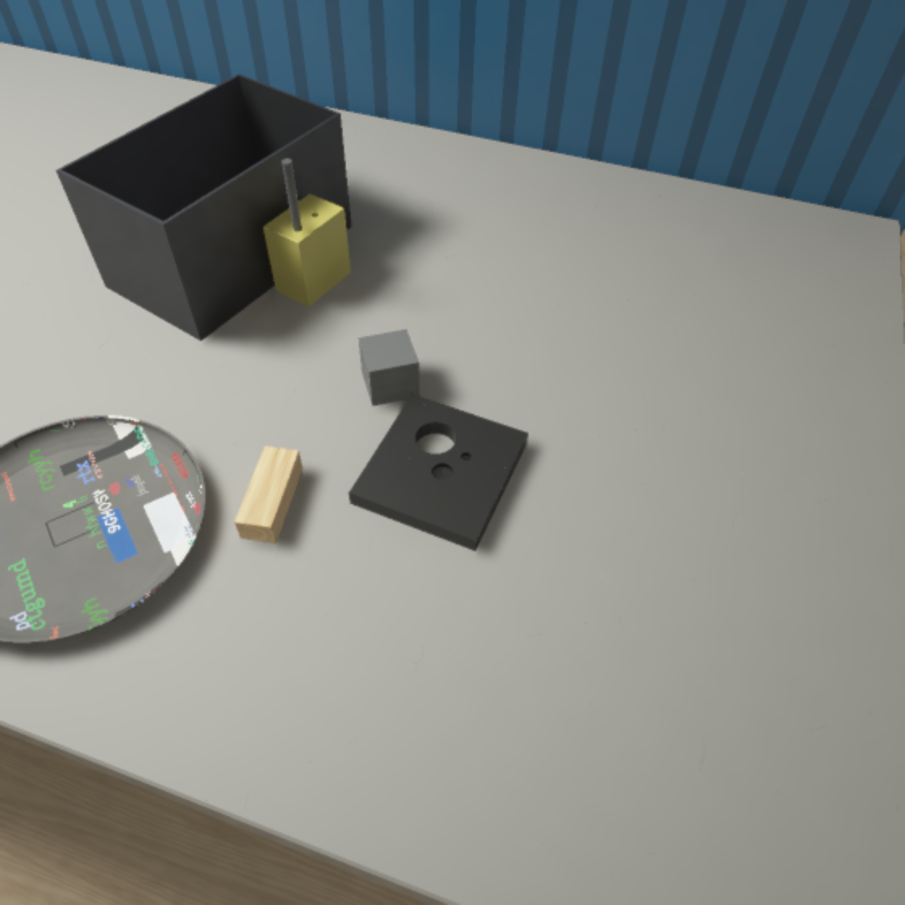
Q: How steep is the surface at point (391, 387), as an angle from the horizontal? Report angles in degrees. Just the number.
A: 90
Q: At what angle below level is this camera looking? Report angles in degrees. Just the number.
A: 51
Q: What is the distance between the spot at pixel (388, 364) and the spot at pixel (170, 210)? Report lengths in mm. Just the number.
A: 319
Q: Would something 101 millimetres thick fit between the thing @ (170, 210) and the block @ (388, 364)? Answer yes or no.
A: yes
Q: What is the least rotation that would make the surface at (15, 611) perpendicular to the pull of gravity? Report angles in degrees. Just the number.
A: 1
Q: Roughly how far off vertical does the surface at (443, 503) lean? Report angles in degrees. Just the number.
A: 90
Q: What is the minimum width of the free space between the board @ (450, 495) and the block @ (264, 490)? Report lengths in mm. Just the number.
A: 45
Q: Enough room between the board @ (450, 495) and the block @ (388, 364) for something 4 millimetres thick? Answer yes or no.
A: yes
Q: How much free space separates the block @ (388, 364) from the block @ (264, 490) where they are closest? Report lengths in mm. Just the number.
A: 85
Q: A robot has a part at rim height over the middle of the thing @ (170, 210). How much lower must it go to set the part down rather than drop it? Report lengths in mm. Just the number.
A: 123
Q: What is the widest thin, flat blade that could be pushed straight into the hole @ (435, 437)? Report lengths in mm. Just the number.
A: 33
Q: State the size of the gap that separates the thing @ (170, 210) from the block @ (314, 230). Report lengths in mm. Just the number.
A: 6
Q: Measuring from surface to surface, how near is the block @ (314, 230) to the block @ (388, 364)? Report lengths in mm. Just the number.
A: 104
